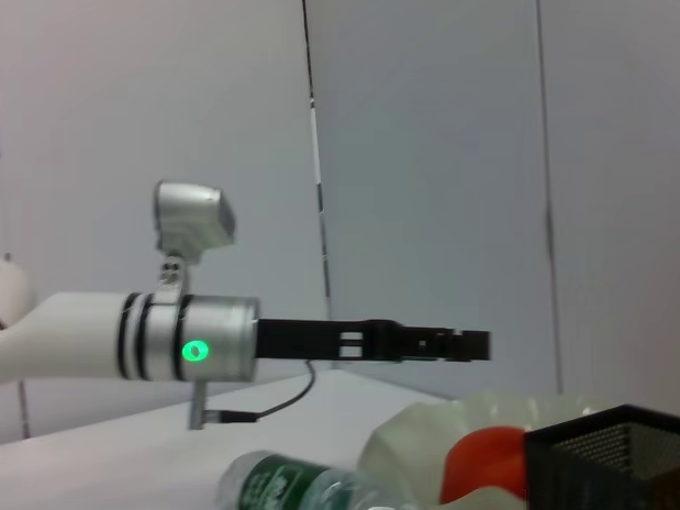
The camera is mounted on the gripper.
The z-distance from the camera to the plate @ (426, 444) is 52.9 centimeters.
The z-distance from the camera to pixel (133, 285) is 83.5 centimeters.
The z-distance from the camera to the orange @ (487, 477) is 41.3 centimeters.
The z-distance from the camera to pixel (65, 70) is 78.6 centimeters.
